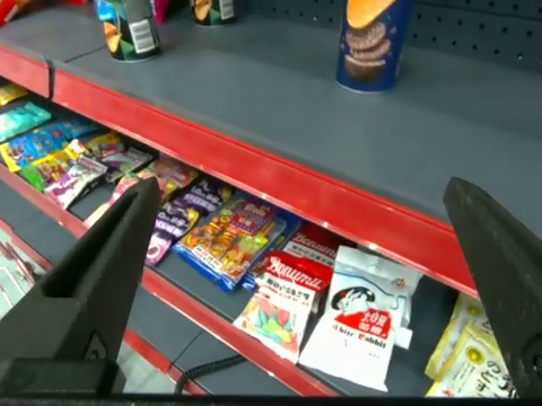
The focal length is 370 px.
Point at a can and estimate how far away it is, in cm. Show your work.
Position in the image: (375, 23)
Opposite edges: (340, 36), (401, 49)
Apparent size = √((401 - 340)² + (49 - 36)²) = 62 px
Actual size ≈ 5.9 cm
Depth = focal length × actual size / apparent size = 370 × 5.9 / 62 = 35.2 cm
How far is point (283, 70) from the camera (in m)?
0.433
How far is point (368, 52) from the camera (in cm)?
35.3
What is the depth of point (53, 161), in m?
0.976
